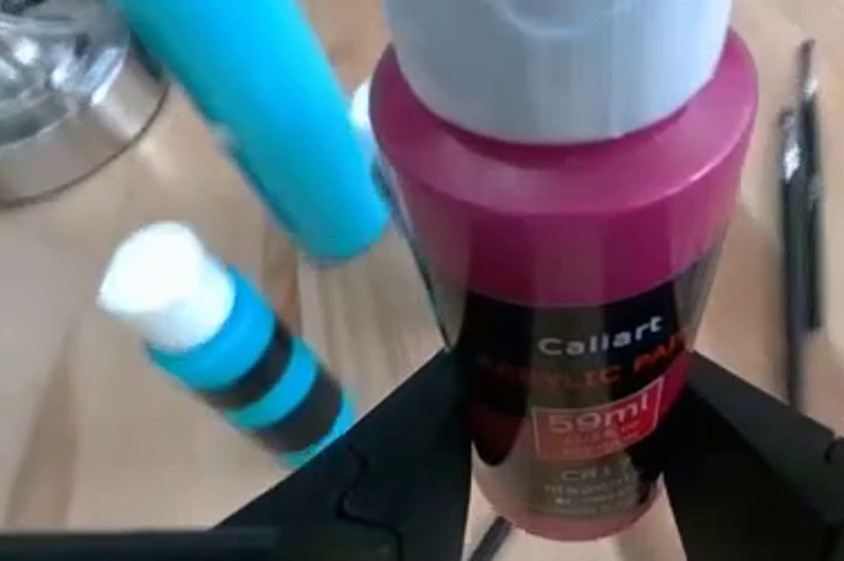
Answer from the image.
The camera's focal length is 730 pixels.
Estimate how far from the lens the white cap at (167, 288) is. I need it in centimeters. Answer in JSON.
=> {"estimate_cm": 17.9}
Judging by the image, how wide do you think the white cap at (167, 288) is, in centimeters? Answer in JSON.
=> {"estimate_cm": 3.3}
